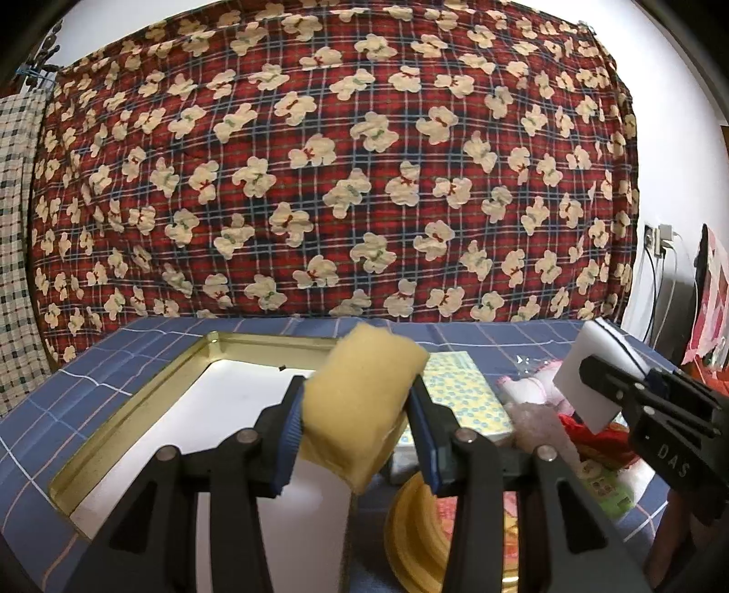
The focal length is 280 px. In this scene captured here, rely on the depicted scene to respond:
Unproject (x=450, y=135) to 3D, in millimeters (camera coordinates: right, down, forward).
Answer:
(161, -302, 387)

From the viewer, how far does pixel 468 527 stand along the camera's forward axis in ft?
0.145

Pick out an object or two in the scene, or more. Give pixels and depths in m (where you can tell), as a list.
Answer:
- round gold tin (423, 529): 0.100 m
- white sponge (571, 377): 0.139 m
- pink plush (533, 419): 0.156 m
- red cloth (592, 438)
- gold-rimmed white tray (136, 410): 0.178 m
- yellow sponge (359, 397): 0.103 m

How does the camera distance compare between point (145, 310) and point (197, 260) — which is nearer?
point (197, 260)

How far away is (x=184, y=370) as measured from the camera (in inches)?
10.32

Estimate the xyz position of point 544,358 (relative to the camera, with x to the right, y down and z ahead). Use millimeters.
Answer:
(302, 75, 369)

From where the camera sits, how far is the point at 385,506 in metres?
0.162

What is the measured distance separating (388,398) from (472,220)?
44.5 centimetres

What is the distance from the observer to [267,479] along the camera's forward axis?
63mm

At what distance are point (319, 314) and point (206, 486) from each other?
44.6cm

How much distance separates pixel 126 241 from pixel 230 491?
610 mm

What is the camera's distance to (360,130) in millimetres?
379

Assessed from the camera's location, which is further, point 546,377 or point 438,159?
point 438,159

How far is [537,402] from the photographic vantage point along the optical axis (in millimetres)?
215

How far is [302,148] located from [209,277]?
0.925 feet

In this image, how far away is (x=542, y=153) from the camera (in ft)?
1.346

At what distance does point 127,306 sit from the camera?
0.496 metres
